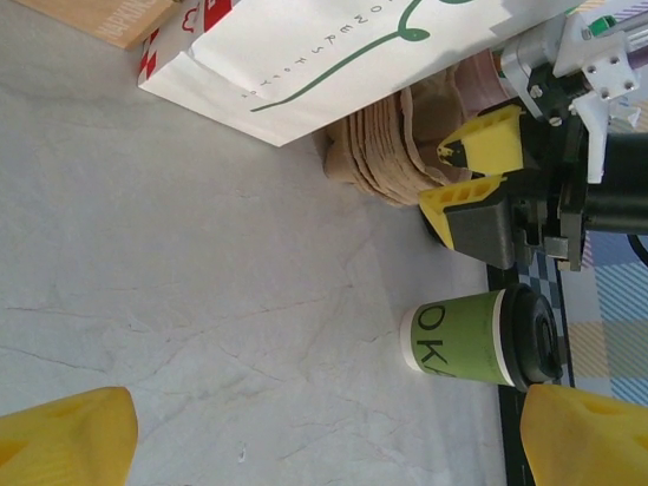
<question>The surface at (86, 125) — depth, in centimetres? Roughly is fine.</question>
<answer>That's 25 centimetres.</answer>
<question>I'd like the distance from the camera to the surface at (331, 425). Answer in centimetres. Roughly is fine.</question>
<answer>Roughly 35 centimetres.</answer>
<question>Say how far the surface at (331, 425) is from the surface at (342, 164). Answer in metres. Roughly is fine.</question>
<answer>Looks like 0.20 metres.</answer>
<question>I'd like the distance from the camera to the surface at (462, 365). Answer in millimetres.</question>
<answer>Depth: 393 millimetres.</answer>
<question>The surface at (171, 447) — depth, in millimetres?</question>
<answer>I'd estimate 256 millimetres.</answer>
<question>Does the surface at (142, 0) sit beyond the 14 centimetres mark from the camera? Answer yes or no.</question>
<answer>yes</answer>
